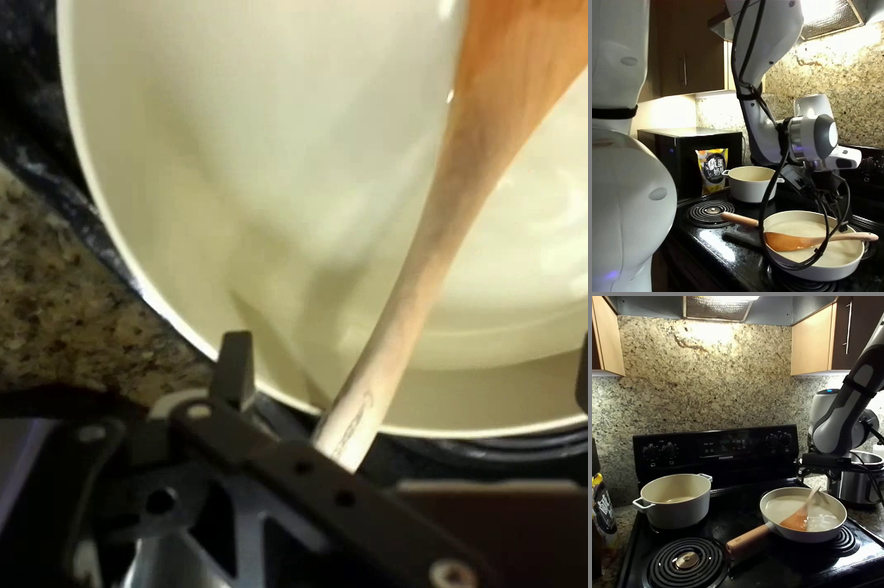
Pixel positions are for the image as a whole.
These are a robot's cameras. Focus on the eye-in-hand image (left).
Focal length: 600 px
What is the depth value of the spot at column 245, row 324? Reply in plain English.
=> The spot at column 245, row 324 appears at a camera distance of 0.253 metres.
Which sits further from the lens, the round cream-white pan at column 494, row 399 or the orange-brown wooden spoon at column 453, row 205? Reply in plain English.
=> Of the orange-brown wooden spoon at column 453, row 205 and the round cream-white pan at column 494, row 399, the one sitting further away is the round cream-white pan.
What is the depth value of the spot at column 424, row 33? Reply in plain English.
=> The camera sees the spot at column 424, row 33 at a depth of 0.219 metres.
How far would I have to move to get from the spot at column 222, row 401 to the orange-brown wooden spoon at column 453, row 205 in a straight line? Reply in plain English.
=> The real-world distance between the spot at column 222, row 401 and the orange-brown wooden spoon at column 453, row 205 is approximately 0.125 metres.
